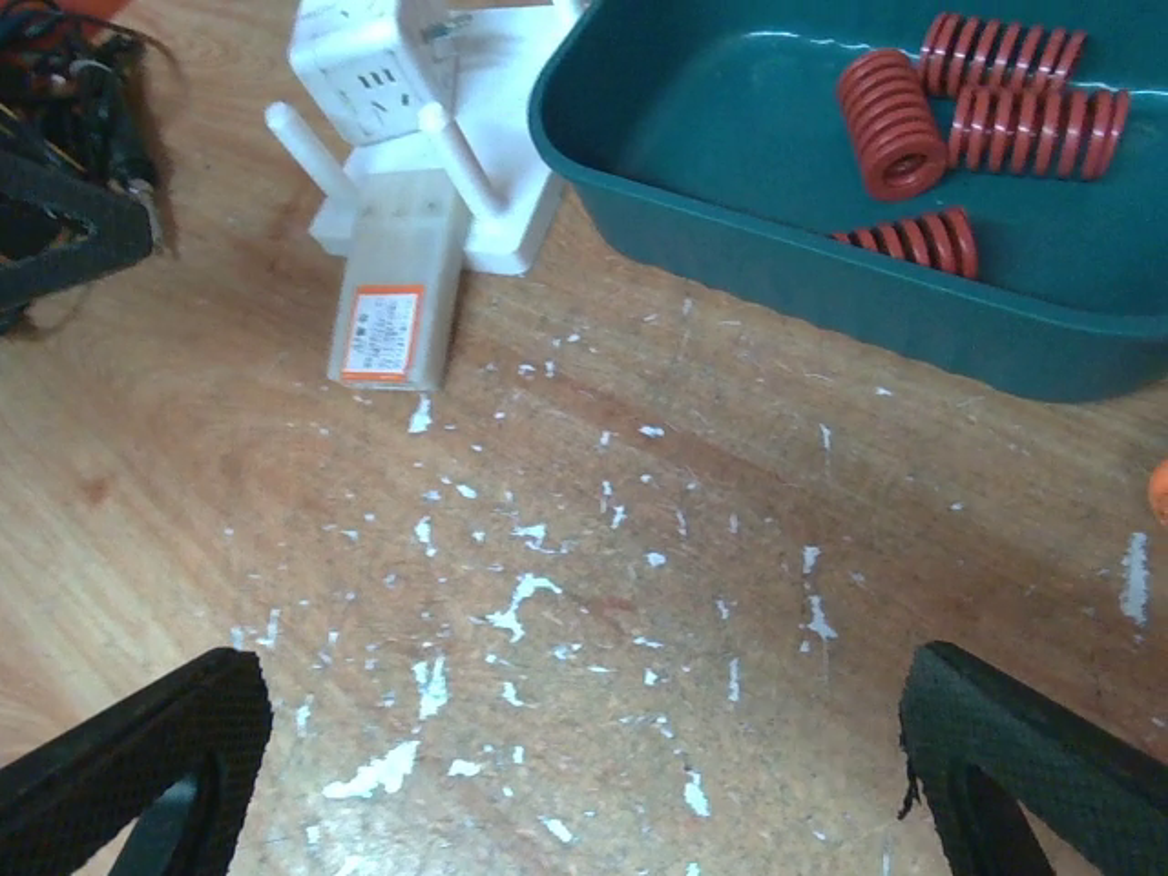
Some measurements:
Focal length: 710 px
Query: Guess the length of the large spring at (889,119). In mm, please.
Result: I'd guess 60 millimetres.
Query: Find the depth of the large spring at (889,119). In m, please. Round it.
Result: It's about 0.26 metres away.
